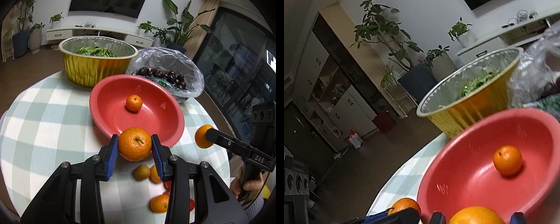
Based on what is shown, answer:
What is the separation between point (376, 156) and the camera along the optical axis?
2.767 metres

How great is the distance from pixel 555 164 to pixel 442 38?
2.576 meters

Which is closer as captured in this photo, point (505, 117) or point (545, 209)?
point (545, 209)

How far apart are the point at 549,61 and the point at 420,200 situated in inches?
11.47

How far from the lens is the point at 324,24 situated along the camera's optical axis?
3019mm

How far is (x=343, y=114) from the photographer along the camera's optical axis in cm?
433.5

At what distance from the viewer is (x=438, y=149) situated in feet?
1.560

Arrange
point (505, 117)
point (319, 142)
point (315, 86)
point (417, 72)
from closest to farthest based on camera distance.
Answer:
point (505, 117)
point (417, 72)
point (315, 86)
point (319, 142)

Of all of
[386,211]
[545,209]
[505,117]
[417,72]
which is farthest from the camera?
[417,72]

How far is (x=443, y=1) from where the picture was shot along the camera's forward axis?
2266 mm

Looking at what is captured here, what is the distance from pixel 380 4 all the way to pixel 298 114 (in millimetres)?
4080

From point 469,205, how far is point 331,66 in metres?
3.892

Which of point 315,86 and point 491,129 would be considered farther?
point 315,86

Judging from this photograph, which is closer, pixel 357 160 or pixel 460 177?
pixel 460 177

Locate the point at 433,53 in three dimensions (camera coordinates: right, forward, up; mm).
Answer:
(101, 2394, 669)

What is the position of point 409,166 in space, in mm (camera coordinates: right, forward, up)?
(-33, 503, -130)

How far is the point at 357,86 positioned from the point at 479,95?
3489 mm

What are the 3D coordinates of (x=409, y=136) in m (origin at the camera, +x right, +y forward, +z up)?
(-0.150, 2.446, -0.276)

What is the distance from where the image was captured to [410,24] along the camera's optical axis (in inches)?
104.28

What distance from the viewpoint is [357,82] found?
350.6 cm

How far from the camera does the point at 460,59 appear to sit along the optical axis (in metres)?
2.515

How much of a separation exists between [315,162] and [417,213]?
540.4 cm

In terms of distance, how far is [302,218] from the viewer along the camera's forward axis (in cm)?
17.9
